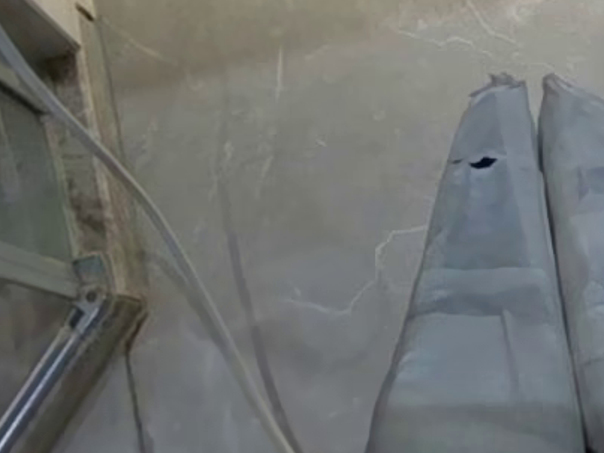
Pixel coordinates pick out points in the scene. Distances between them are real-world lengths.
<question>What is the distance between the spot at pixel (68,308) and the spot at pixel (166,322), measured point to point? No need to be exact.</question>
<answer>2 in.</answer>
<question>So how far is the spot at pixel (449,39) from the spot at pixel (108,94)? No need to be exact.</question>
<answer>9 in.</answer>
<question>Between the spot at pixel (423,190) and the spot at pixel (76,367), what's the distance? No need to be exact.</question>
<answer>9 in.</answer>
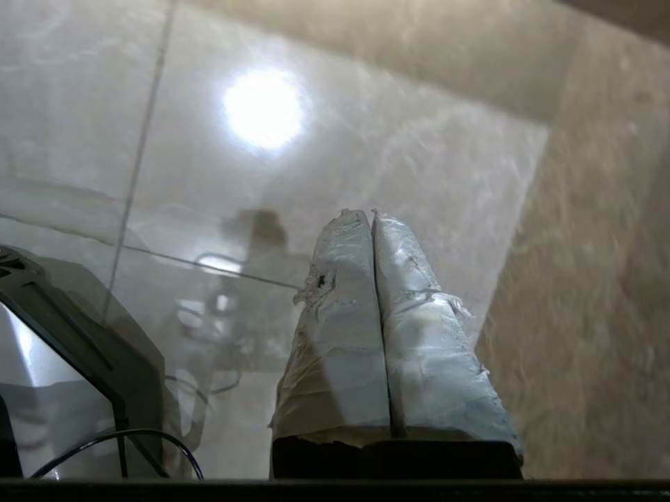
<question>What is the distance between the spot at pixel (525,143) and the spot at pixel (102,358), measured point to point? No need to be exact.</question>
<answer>25 in.</answer>
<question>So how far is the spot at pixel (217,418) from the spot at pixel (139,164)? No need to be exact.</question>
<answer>15 in.</answer>
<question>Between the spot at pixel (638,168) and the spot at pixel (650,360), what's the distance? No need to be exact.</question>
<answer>8 in.</answer>
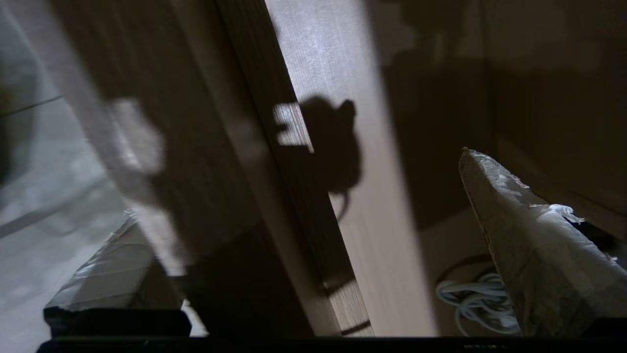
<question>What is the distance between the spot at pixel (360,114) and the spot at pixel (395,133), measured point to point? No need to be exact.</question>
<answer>1 in.</answer>
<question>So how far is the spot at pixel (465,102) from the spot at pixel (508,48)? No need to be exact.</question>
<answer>2 in.</answer>
